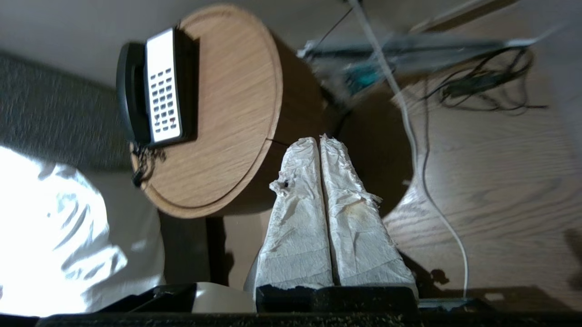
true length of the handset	18.8 centimetres
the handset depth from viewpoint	54.7 centimetres
